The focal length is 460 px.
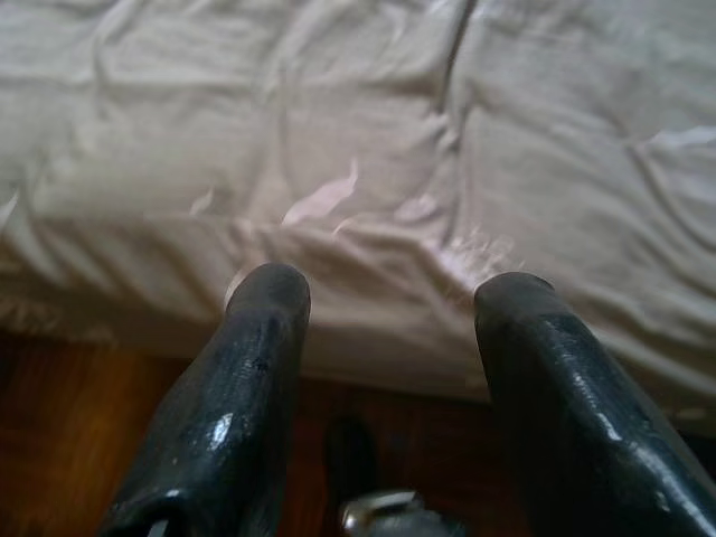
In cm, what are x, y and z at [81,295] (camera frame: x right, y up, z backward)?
(-20.5, -2.0, -33.1)

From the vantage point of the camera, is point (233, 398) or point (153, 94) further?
point (153, 94)

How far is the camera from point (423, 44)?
13.60 inches

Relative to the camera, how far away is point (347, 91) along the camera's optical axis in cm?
33.6

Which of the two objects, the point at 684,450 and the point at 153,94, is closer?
the point at 684,450

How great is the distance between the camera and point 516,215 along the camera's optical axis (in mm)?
312

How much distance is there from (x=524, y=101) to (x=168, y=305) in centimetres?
30.4

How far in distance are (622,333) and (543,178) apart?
0.392 ft

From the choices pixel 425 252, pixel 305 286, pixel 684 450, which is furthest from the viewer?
pixel 425 252

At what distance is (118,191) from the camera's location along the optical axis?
31.6 cm

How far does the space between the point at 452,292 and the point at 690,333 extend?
164 millimetres

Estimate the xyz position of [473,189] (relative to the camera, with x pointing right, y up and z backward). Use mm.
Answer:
(81, 55, -317)

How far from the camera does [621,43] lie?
0.35 m

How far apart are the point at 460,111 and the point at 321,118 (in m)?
0.10

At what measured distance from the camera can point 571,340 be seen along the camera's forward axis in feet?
0.23

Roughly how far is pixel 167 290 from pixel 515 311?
291 mm

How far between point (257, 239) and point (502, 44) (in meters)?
0.24

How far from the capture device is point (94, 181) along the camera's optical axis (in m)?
0.32

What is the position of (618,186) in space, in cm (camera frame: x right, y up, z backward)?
(18.4, 5.8, -31.8)

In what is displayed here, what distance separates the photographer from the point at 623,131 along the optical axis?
0.33 meters

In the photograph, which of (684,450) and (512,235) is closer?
(684,450)

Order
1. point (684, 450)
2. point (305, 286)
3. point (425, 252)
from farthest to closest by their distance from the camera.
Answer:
1. point (425, 252)
2. point (305, 286)
3. point (684, 450)

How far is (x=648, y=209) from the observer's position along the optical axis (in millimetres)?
313
